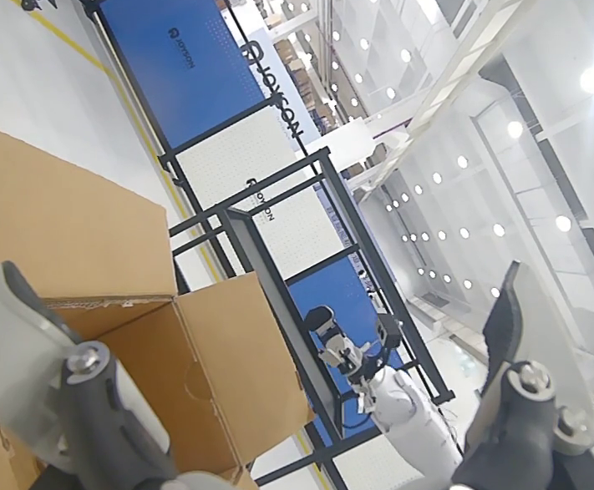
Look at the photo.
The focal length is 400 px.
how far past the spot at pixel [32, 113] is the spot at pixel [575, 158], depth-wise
Close to 3.24 meters.
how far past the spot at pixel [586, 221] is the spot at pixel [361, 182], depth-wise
Close to 1.58 meters.
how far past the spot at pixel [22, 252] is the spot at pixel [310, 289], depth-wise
Close to 3.04 meters.
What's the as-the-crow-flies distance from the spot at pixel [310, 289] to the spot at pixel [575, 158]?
Best guess: 4.36 meters.
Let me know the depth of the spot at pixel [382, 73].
About 6.66 meters.
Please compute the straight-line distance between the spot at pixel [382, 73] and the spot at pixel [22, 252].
7.19 meters or so.
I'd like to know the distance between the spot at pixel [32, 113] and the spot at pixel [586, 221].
Roughly 6.46 meters.
